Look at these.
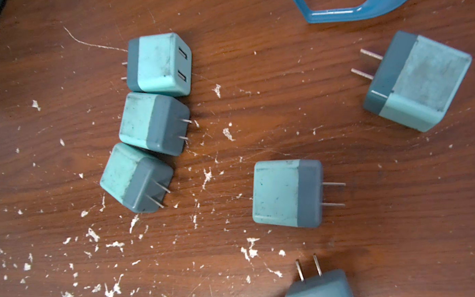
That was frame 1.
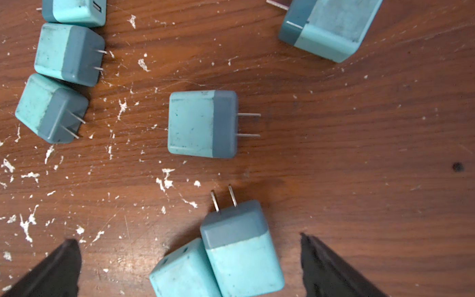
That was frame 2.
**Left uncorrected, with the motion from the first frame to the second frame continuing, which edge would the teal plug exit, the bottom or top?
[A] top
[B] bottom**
A

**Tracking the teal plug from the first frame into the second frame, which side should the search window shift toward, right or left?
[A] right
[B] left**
B

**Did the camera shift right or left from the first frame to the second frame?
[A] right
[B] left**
A

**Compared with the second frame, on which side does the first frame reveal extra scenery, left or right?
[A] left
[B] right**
A

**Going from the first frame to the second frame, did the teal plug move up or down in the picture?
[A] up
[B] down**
A

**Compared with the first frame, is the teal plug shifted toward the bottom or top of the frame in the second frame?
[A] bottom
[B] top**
B

